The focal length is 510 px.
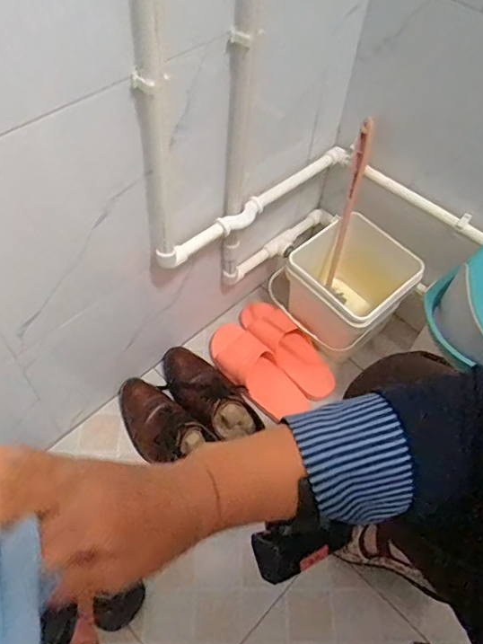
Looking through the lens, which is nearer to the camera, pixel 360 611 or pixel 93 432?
pixel 360 611

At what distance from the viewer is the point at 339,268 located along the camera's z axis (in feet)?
3.530

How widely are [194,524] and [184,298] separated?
0.766 m

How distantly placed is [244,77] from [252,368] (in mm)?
525

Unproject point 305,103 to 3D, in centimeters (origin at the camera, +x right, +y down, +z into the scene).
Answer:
(11.1, -37.7, 87.5)

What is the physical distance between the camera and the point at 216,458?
336mm

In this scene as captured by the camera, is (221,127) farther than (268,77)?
No

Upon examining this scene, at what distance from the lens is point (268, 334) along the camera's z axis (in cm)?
103.4

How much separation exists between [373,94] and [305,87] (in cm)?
12.3

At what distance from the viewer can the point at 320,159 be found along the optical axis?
93.0 cm

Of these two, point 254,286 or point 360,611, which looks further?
point 254,286

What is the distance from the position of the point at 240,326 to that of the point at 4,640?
0.851 metres

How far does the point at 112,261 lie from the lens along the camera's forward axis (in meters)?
0.871

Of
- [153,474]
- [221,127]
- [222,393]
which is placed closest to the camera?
[153,474]

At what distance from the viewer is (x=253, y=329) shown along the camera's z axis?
1.044 m

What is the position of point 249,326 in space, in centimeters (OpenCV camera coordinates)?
(1.6, 0.9, 104.8)

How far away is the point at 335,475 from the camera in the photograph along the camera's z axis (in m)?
0.334

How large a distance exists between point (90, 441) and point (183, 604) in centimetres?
30.6

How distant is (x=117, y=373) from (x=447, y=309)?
0.584m

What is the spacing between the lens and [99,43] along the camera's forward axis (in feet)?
1.661

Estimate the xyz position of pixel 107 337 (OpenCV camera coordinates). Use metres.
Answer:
(-0.244, 0.028, 0.931)

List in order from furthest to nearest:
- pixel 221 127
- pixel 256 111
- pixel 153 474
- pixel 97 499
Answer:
1. pixel 256 111
2. pixel 221 127
3. pixel 153 474
4. pixel 97 499

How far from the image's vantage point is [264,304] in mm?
1083
